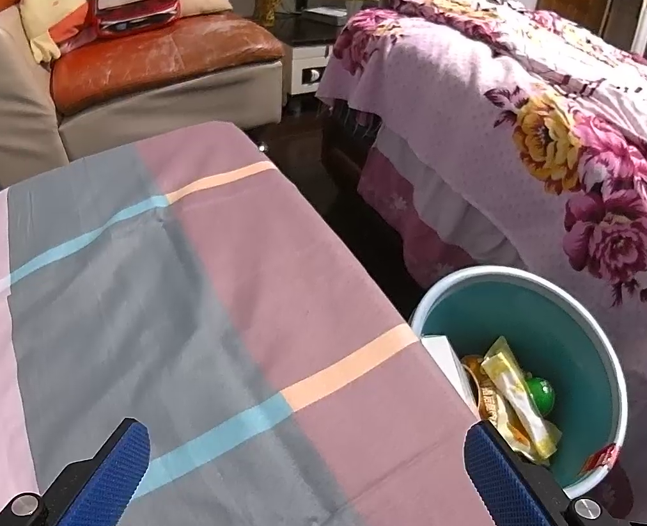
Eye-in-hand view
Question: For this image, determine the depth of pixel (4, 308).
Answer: approx. 23.0 cm

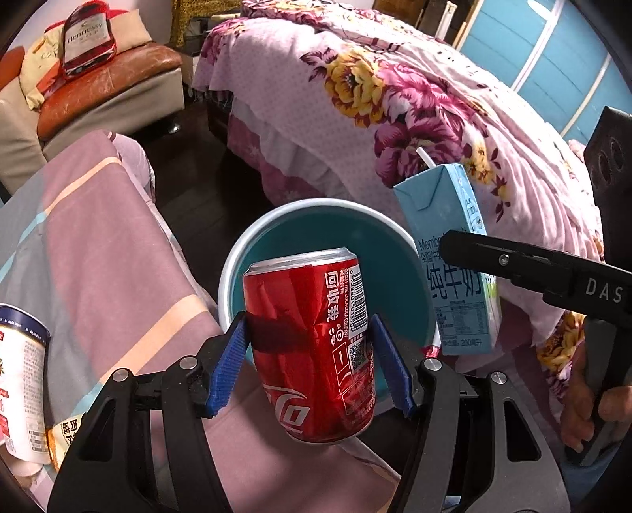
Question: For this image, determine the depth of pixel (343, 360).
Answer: approx. 9.4 cm

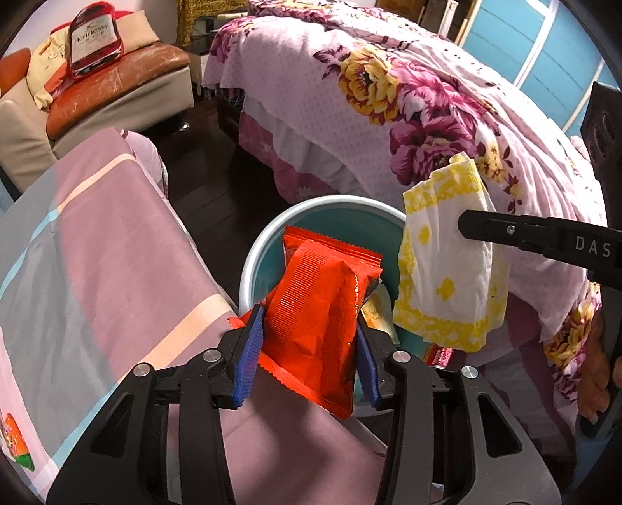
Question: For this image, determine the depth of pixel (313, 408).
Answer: approx. 12.6 cm

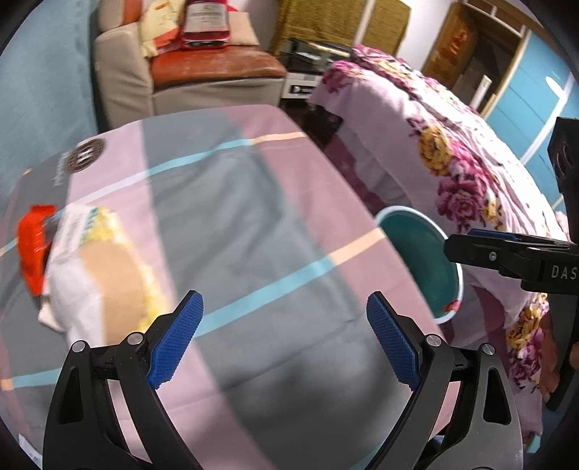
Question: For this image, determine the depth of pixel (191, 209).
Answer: approx. 22.9 cm

